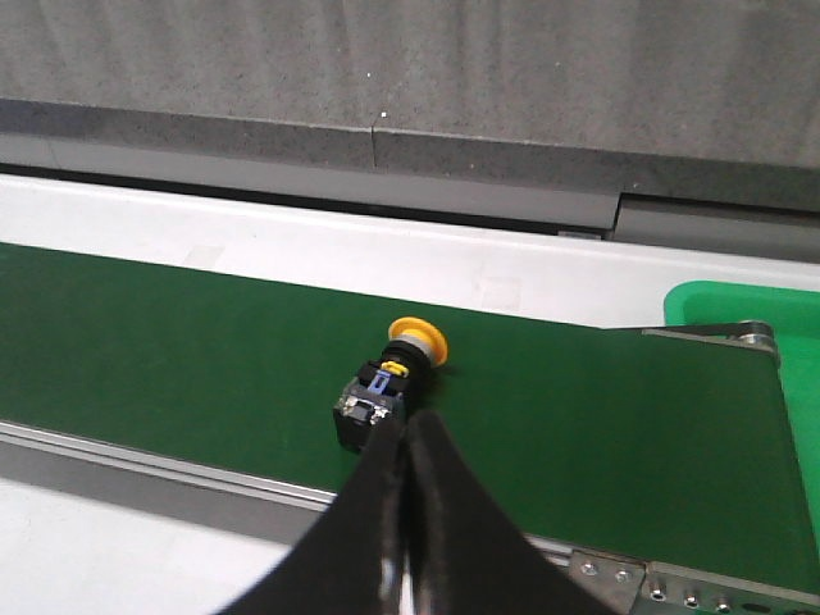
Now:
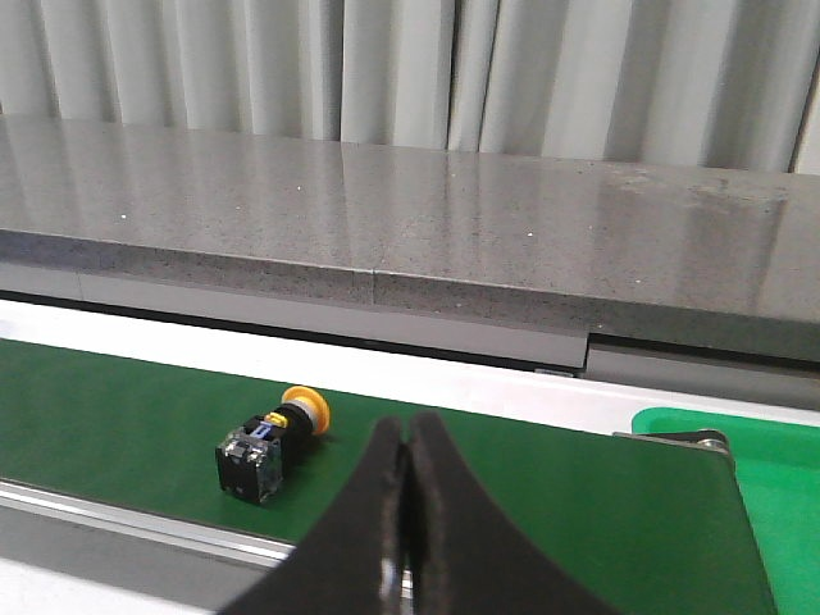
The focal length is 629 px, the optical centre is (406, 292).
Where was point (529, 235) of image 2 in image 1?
[556, 64]
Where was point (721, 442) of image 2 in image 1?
[767, 337]
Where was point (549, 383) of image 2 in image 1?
[573, 249]
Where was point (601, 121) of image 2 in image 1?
out of view
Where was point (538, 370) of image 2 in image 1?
[561, 233]
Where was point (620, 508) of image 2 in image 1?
[647, 429]
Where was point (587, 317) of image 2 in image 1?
[620, 174]
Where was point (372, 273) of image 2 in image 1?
[370, 132]
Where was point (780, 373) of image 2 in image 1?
out of view
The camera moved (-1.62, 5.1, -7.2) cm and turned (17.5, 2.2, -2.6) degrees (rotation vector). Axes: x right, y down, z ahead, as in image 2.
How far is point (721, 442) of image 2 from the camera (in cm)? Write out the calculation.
In image 1: (767, 337)
Lens distortion: small
Without the rotation = (767, 337) rotated by (-17.5, -2.2, 2.6) degrees = (754, 555)
Shift in y = 555 - 442 = 113 px
Pixels from centre = 555 - 292 = 263 px
Depth = (focal length * move down - pixels from centre * move ahead) / shift = (629 * 5.1 - 263 * (-7.2)) / 113 = (3207.9 - (-1893.6)) / 113 = 5101.5 / 113 = 45.1 cm
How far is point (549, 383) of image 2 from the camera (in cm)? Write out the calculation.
In image 1: (573, 249)
Lens distortion: small
Without the rotation = (573, 249) rotated by (-17.5, -2.2, 2.6) degrees = (549, 451)
Shift in y = 451 - 383 = 68 px
Pixels from centre = 451 - 292 = 159 px
Depth = (focal length * move down - pixels from centre * move ahead) / shift = (629 * 5.1 - 159 * (-7.2)) / 68 = (3207.9 - (-1144.8)) / 68 = 4352.7 / 68 = 64.0 cm
